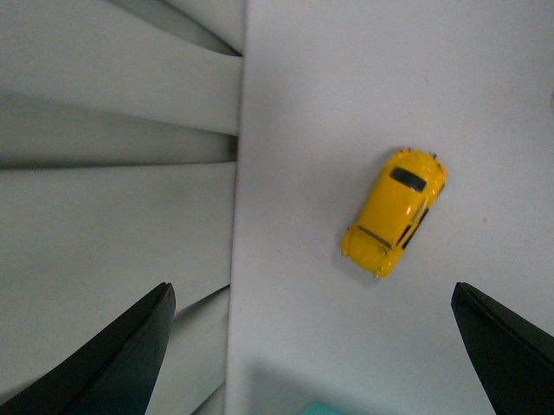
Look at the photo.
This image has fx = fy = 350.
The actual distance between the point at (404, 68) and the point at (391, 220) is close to 12cm.
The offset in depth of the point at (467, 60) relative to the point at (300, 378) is -10cm.
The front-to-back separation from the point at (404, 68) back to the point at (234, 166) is 9cm.
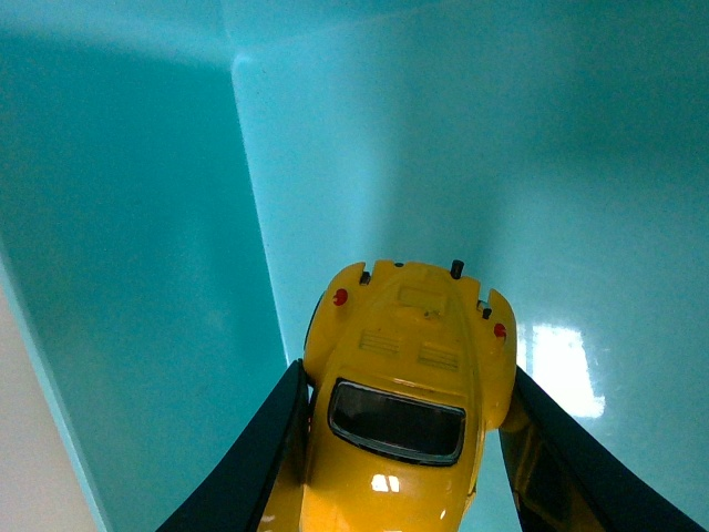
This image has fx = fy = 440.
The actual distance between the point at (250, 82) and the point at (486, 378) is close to 16cm.
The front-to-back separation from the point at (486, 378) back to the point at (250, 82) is 10cm.
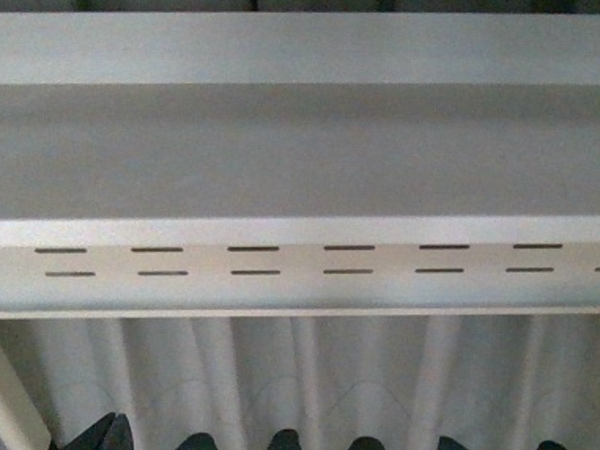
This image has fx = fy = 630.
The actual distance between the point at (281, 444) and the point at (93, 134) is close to 51cm.
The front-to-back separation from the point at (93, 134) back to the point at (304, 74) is 8cm.
